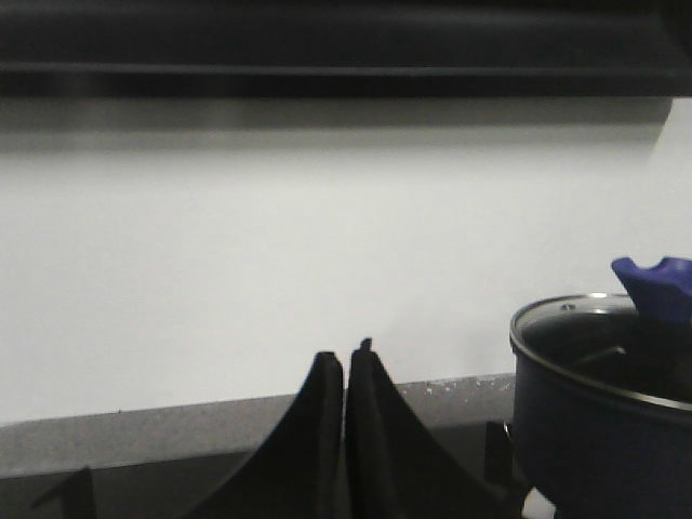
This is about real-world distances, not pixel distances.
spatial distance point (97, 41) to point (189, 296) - 238 millimetres.
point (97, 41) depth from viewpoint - 417 millimetres.
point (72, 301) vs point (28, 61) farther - Point (72, 301).
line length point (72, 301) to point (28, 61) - 216 millimetres.
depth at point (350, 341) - 567 millimetres.
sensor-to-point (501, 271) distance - 587 millimetres.
